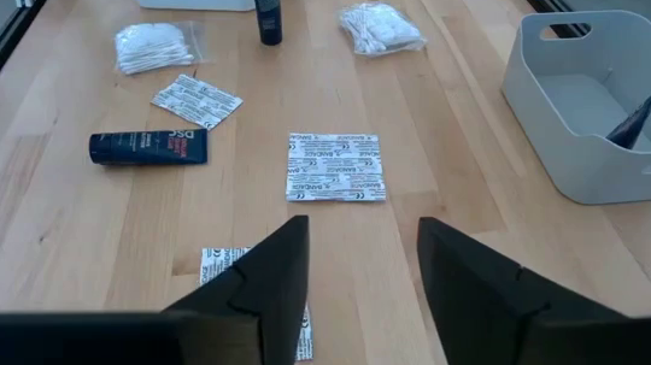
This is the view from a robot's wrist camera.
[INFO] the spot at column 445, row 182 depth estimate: 36.7 cm
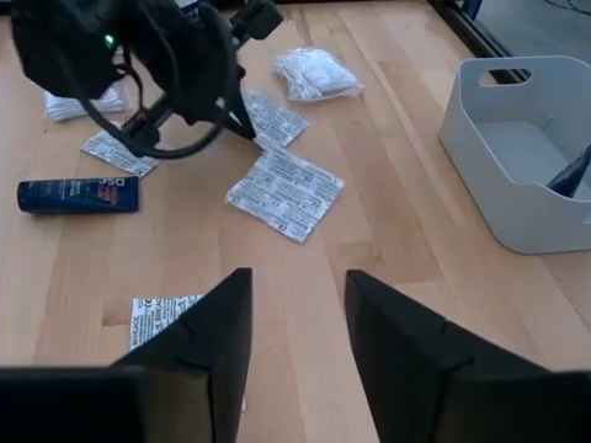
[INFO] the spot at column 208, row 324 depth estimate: 7.1 cm
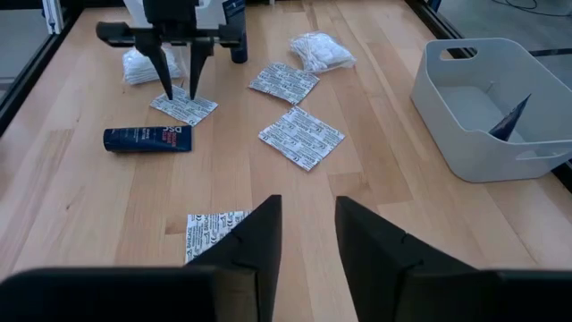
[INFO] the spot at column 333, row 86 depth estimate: 46.5 cm
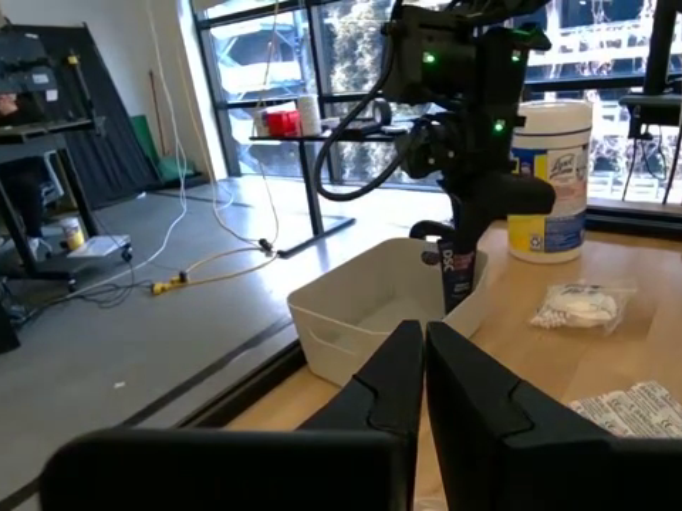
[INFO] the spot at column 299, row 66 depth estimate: 412.3 cm
